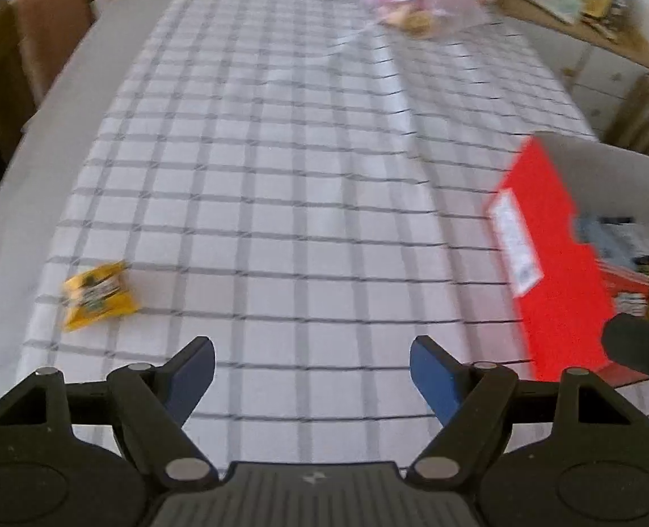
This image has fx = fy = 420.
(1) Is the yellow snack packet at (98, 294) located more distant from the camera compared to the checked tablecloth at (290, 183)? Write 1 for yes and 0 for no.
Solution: 0
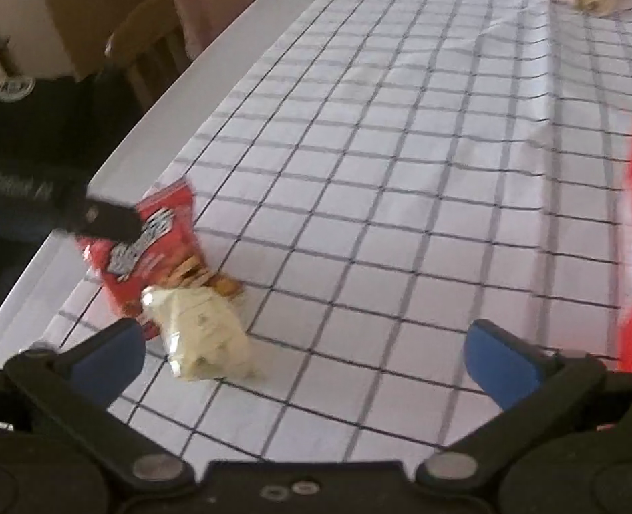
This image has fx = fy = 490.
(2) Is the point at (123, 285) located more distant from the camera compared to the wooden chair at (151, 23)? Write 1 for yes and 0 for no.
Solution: 0
